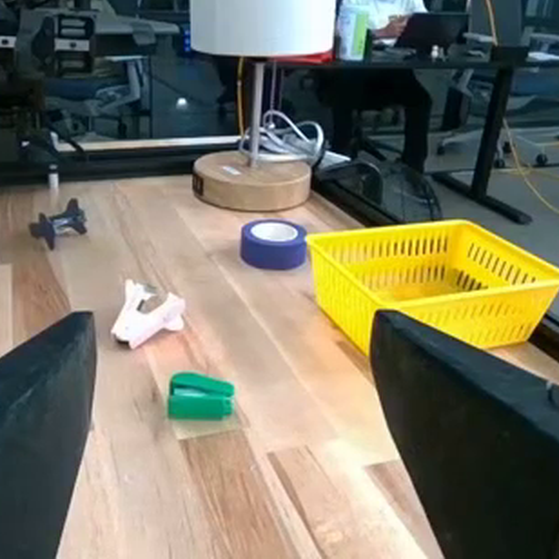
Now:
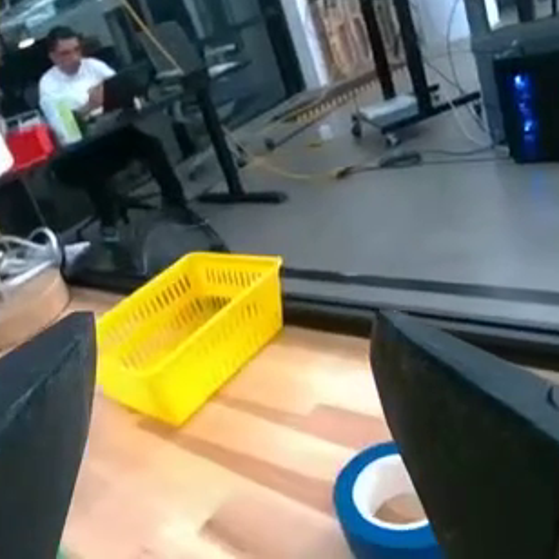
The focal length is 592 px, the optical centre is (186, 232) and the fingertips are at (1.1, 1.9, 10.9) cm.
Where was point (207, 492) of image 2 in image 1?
[384, 439]
